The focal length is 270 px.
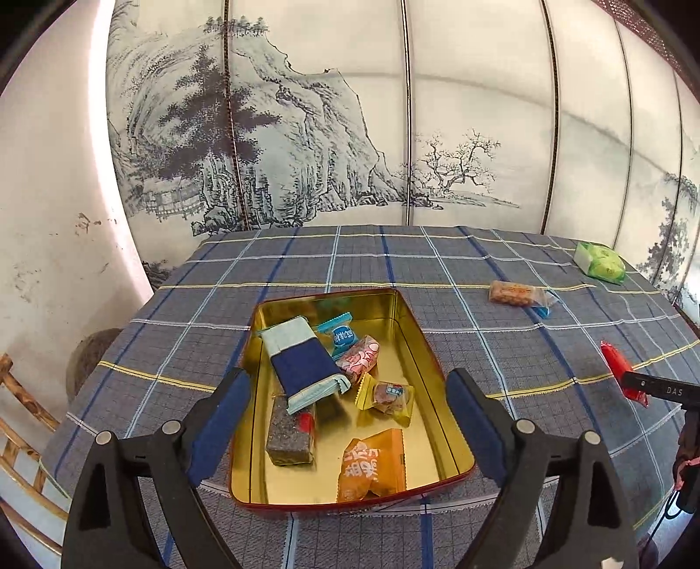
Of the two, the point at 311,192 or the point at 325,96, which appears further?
the point at 311,192

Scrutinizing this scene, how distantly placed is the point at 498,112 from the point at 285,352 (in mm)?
831

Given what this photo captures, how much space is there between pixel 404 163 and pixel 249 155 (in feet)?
1.448

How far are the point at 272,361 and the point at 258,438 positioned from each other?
78mm

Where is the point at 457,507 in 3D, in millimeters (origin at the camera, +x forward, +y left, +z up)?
(155, -88, -169)

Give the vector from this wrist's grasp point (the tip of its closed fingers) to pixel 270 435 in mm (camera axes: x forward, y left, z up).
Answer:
(65, 64, -79)

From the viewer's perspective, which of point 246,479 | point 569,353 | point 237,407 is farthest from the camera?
point 569,353

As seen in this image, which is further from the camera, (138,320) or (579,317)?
(138,320)

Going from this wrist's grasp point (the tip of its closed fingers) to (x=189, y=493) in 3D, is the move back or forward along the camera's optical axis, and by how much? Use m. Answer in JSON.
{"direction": "back", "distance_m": 0.087}

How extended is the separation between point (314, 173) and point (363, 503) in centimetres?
74.8

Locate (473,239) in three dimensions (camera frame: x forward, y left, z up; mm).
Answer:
(574, -293, 138)

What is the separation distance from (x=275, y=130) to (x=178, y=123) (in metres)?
0.313

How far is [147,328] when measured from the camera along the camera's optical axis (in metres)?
0.350

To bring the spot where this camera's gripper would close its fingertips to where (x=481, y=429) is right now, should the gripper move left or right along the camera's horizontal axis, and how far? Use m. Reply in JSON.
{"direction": "right", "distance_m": 0.043}

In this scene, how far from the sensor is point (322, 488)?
0.182m

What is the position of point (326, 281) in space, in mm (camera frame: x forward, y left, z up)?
(446, 36, 27)

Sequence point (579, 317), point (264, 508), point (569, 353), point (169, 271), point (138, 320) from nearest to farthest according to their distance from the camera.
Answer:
1. point (264, 508)
2. point (569, 353)
3. point (579, 317)
4. point (138, 320)
5. point (169, 271)

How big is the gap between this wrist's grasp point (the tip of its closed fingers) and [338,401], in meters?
0.144

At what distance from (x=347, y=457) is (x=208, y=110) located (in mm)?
844

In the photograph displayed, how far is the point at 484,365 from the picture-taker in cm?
27.9

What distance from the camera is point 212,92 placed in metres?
0.515

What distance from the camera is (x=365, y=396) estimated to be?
0.771 feet

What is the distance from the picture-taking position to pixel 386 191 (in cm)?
73.6

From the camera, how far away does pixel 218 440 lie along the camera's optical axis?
0.073 meters

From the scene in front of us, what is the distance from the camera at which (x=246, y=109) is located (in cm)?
56.4

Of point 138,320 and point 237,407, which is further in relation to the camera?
point 138,320

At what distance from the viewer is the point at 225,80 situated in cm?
50.1
